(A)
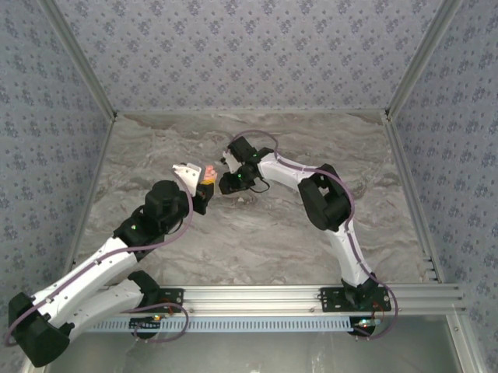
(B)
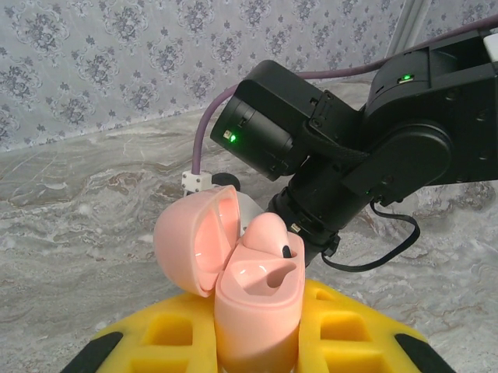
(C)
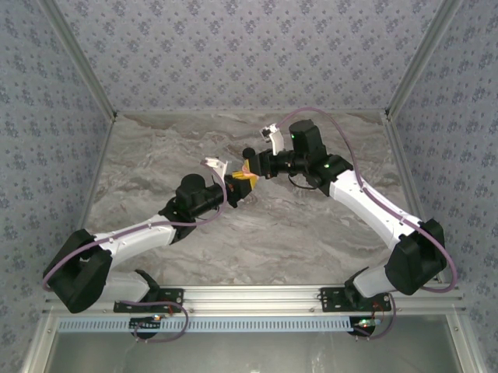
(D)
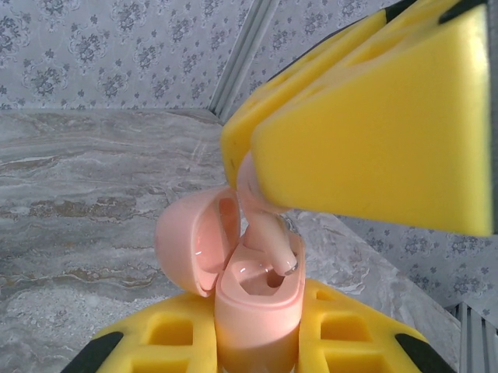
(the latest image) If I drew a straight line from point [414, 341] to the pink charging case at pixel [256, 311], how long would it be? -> 3.3 centimeters
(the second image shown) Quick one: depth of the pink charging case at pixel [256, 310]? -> 6.2 centimeters
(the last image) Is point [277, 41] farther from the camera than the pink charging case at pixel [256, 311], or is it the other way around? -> point [277, 41]
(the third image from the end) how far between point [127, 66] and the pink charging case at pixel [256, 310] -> 53.5 centimeters
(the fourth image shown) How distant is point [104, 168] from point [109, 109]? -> 19.0 centimeters
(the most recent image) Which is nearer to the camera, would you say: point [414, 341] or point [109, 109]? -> point [414, 341]
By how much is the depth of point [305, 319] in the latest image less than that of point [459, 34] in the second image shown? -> 8.8 centimeters
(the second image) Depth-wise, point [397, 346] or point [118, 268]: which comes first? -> point [397, 346]
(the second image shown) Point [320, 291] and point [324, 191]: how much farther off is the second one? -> 12.5 centimeters
